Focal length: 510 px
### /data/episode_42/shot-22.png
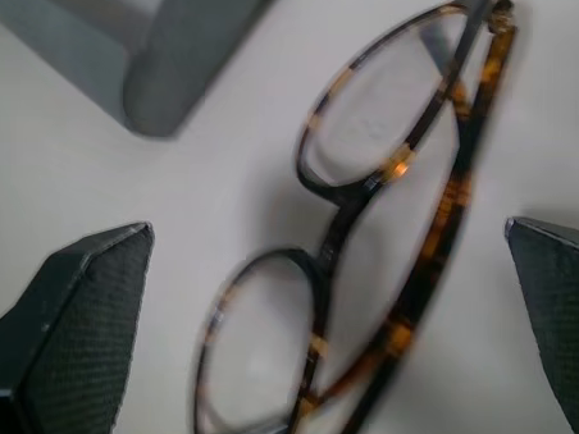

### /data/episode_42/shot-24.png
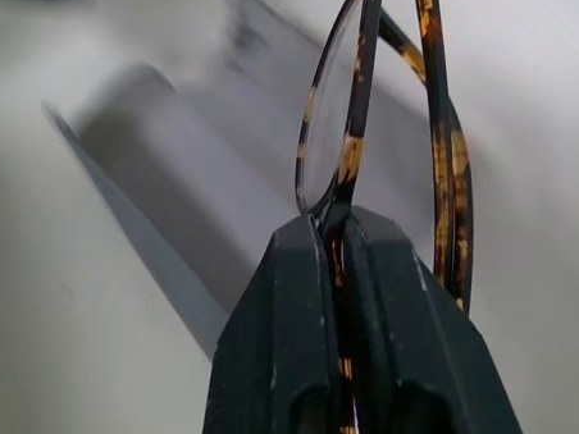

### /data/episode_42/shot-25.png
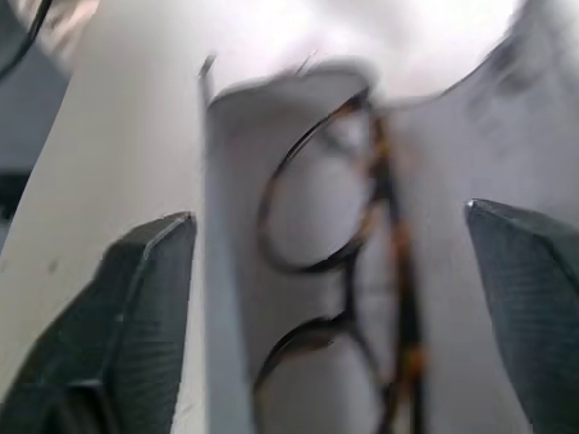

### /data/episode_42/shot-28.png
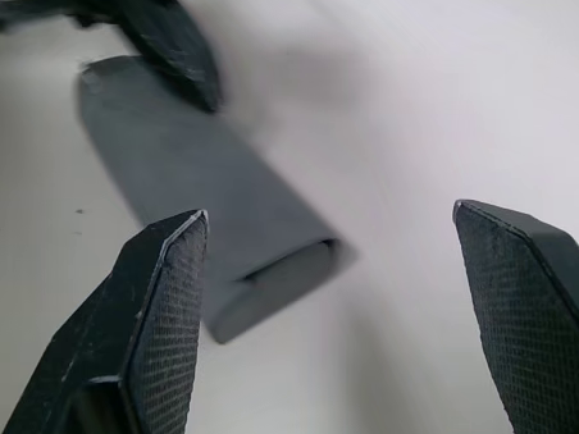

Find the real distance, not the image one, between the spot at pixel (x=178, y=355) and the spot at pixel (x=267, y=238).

Approx. 11.0 centimetres.

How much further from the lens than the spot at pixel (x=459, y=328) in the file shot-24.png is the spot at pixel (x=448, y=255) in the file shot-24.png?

Approx. 3.6 centimetres.

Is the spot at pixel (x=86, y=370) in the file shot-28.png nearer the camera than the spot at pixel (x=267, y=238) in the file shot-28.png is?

Yes.

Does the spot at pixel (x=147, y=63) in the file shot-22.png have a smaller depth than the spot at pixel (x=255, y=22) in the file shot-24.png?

Yes.

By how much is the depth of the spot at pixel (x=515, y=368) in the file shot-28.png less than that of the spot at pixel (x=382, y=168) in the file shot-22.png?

3.8 centimetres.

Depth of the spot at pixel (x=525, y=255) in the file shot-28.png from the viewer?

Approx. 7.4 centimetres.

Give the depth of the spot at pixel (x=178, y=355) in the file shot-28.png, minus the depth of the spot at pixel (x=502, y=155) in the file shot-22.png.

-3.4 centimetres.

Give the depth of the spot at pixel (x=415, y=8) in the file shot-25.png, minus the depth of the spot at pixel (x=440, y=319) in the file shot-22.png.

8.1 centimetres.

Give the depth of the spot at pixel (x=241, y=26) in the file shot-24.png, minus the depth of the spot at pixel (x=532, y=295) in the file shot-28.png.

19.9 centimetres.

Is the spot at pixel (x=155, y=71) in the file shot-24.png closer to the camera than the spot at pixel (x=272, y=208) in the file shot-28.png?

No.

